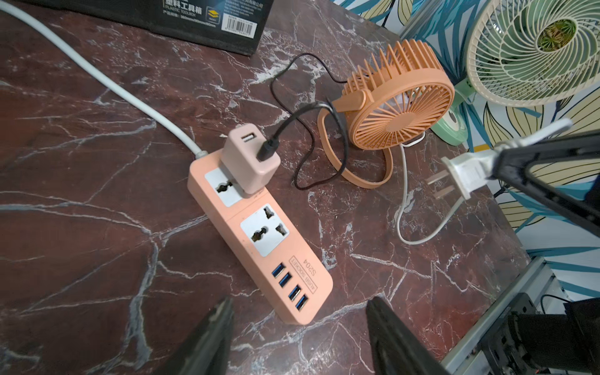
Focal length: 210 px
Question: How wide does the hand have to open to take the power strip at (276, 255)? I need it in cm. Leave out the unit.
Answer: 5.5

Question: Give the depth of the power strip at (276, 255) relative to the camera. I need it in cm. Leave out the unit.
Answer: 17.9

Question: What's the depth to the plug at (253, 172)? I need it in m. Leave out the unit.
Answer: 0.155

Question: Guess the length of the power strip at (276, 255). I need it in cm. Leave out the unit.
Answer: 15.7

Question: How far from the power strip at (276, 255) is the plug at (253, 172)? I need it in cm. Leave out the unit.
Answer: 7.1

